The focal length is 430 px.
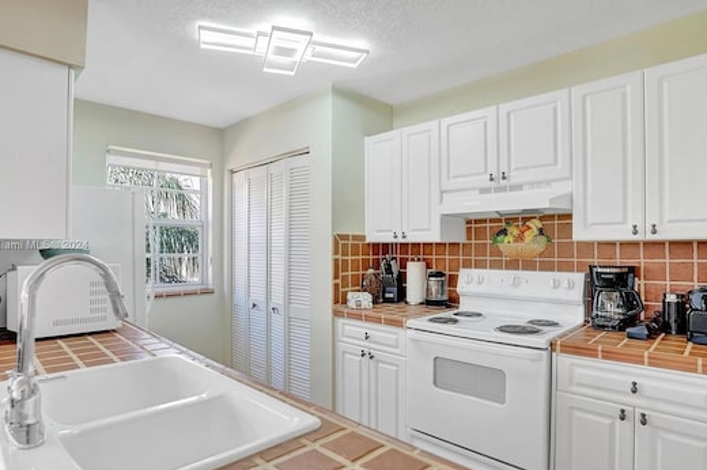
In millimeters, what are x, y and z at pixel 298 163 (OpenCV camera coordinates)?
(-416, -534, 3214)

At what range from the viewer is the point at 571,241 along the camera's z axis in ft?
7.91

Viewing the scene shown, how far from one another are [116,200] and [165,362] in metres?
1.65

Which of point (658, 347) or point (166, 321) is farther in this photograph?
point (166, 321)

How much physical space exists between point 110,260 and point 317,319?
1380 mm

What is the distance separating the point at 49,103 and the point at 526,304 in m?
2.55

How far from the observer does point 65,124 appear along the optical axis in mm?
1821

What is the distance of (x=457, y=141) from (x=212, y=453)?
7.04ft

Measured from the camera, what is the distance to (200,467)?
2.26 feet

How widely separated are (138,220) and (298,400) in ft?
7.14

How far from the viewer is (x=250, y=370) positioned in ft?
12.0

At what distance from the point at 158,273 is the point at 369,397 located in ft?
7.19

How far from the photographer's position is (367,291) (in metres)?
3.04

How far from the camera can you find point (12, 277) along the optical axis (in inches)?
71.0

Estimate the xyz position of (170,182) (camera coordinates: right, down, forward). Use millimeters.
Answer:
(-1634, -464, 3798)

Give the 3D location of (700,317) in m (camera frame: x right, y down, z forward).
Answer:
(1.41, 0.34, 1.74)

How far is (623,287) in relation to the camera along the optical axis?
2113 mm

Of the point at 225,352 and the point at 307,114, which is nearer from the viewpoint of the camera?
the point at 307,114

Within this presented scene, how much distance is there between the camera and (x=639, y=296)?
2.07 metres

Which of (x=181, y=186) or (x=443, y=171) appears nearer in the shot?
(x=443, y=171)

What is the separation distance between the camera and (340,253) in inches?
117

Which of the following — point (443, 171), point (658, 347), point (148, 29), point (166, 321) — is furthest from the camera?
point (166, 321)

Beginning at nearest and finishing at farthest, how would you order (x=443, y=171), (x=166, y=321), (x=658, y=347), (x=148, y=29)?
(x=658, y=347) → (x=148, y=29) → (x=443, y=171) → (x=166, y=321)
